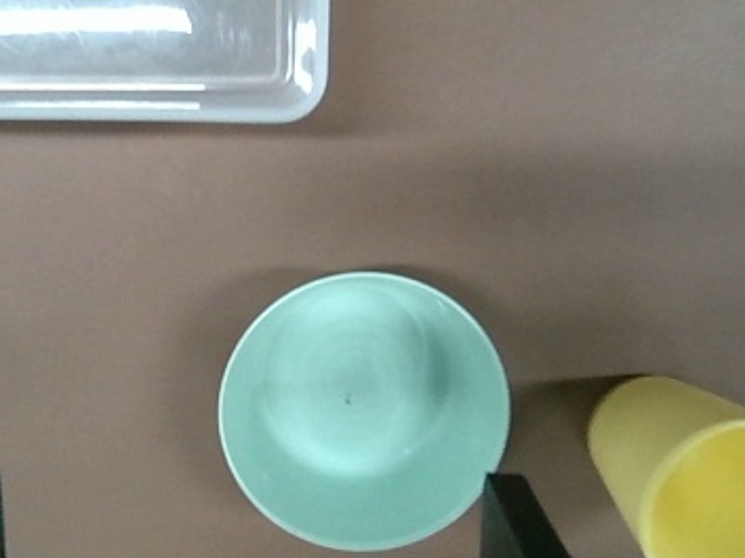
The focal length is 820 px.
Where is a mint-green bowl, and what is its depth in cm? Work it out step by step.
Location: (363, 388)
Edge pixels: (264, 512), (465, 311)
Size in the image = sqrt((465 - 264)**2 + (512 - 311)**2) = 284 px
Real size ~ 12.1 cm
Depth = focal length * real size / size in the image = 820 * 12.1 / 284 = 34.9 cm
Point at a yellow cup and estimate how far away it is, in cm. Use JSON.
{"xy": [733, 500], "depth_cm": 34.0}
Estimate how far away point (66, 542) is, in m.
0.39
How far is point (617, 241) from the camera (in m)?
0.37
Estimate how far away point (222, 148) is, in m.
0.36
